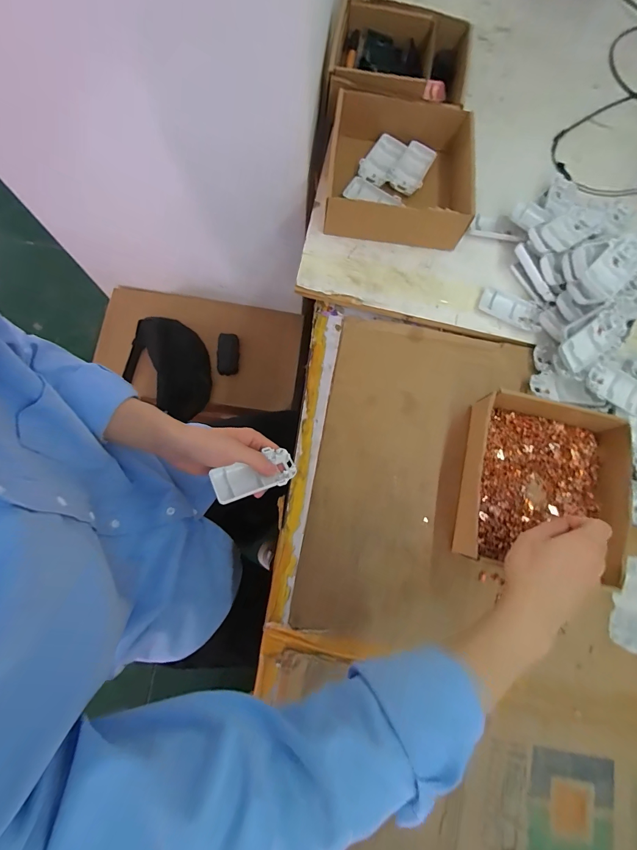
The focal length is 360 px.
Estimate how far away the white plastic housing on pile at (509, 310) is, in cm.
54.2
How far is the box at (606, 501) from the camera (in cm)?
45.6
